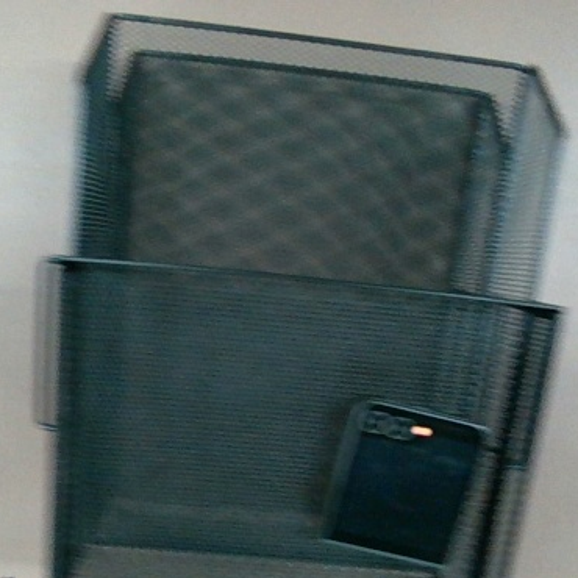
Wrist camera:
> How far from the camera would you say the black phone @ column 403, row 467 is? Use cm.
31.9 cm
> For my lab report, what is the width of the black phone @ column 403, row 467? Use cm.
7.3 cm
